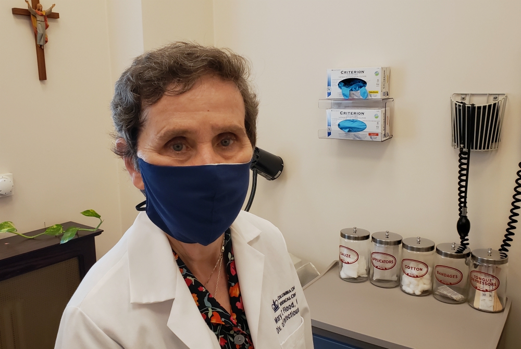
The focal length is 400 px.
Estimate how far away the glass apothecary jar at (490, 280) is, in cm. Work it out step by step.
Edge pixels: (490, 247), (487, 312)
Real size ~ 21.8 cm
Size in pixels = sqrt((490 - 487)**2 + (312 - 247)**2) = 65 px
Distance from the camera = focal length * real size / size in pixels = 400 * 21.8 / 65 = 134.2 cm
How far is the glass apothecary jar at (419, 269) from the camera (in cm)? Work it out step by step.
Edge pixels: (419, 236), (416, 295)
Real size ~ 21.6 cm
Size in pixels = sqrt((419 - 416)**2 + (295 - 236)**2) = 59 px
Distance from the camera = focal length * real size / size in pixels = 400 * 21.6 / 59 = 146.4 cm
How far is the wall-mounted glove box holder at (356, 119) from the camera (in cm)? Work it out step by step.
Edge pixels: (318, 106), (394, 106)
Real size ~ 30.7 cm
Size in pixels = 394 - 318 = 76 px
Distance from the camera = focal length * real size / size in pixels = 400 * 30.7 / 76 = 161.6 cm
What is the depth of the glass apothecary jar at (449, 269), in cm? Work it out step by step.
Edge pixels: (454, 242), (450, 303)
Real size ~ 22.0 cm
Size in pixels = sqrt((454 - 450)**2 + (303 - 242)**2) = 61 px
Distance from the camera = focal length * real size / size in pixels = 400 * 22.0 / 61 = 144.3 cm
